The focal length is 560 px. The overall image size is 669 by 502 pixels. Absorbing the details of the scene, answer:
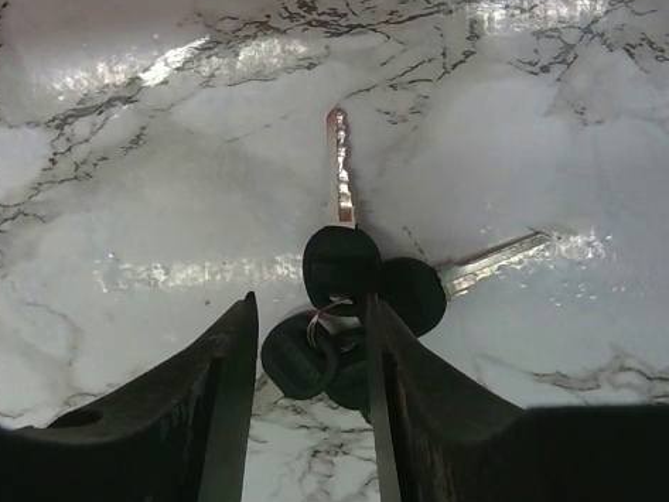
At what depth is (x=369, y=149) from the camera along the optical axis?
0.552ft

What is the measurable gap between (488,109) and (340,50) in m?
0.046

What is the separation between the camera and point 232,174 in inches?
6.99

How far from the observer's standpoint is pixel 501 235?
170 mm

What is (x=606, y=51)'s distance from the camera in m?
0.149

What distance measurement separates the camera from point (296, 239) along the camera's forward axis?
0.596 feet

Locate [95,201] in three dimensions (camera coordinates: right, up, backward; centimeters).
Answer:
(-8.2, 1.7, -18.9)

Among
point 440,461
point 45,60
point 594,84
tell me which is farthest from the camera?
point 45,60

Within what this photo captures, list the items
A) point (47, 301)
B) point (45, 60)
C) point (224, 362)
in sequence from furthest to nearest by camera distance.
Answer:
point (47, 301) > point (45, 60) > point (224, 362)

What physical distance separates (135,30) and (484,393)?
0.148m

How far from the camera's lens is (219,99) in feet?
0.559

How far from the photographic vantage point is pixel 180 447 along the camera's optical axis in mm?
76

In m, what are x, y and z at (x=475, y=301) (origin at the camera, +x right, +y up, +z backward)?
(0.045, -0.016, -0.179)

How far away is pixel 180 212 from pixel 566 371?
5.41 inches

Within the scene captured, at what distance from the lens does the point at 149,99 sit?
0.174 meters

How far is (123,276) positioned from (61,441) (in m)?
0.161

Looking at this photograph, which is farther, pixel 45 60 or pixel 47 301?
pixel 47 301

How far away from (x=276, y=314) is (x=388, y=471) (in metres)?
0.100

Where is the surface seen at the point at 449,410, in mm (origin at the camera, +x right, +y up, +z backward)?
(16, -22, -76)

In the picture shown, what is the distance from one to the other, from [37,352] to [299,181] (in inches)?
4.98

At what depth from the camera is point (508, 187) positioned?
165mm

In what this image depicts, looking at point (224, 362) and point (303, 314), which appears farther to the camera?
point (303, 314)

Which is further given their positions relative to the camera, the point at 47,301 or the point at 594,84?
the point at 47,301
